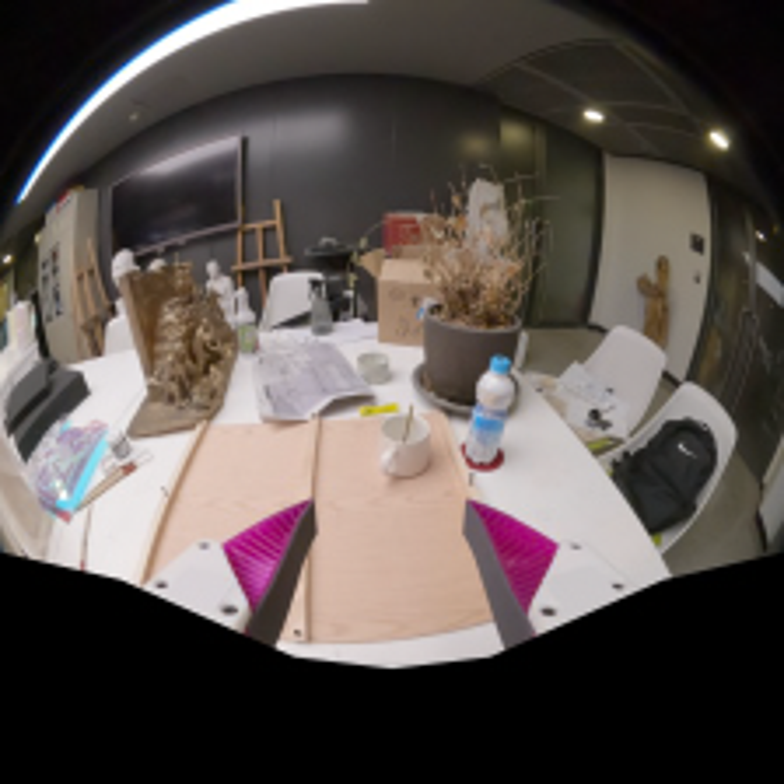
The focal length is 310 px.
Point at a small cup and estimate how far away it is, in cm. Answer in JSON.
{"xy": [397, 460], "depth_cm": 50.0}
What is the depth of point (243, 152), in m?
1.703
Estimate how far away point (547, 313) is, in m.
3.427
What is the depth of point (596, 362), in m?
1.304
